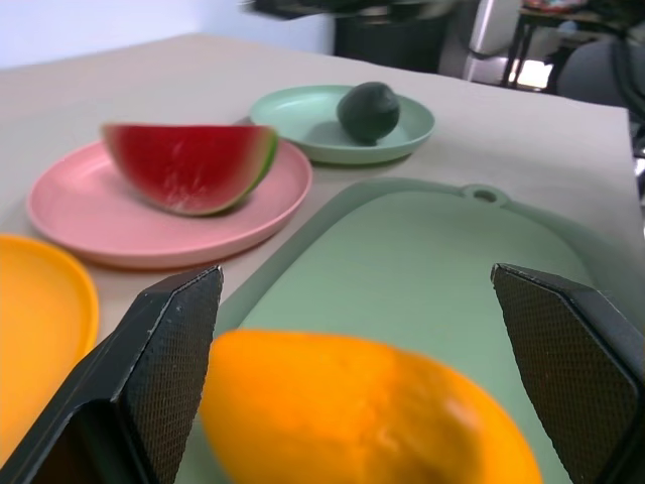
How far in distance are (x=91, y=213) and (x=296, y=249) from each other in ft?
0.49

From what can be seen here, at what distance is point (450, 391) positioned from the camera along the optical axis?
0.11 m

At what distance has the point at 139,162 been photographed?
290 millimetres

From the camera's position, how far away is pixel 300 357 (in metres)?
0.12

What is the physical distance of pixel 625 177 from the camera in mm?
378

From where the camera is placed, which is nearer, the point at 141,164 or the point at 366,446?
the point at 366,446

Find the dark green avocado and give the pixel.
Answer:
(367, 111)

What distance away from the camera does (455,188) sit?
337 millimetres

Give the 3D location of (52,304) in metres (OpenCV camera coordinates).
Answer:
(-0.143, 0.031, 0.208)

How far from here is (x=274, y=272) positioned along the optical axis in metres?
0.24

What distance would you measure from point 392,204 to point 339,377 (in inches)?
8.31

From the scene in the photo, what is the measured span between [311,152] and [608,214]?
0.824 ft

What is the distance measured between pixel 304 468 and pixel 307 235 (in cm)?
18.3

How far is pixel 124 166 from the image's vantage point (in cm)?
29.4

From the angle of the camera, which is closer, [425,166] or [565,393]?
[565,393]

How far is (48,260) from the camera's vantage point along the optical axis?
22.9 centimetres

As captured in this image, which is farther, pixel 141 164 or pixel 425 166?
pixel 425 166

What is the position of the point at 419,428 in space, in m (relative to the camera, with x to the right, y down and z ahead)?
(0.026, 0.049, 0.106)
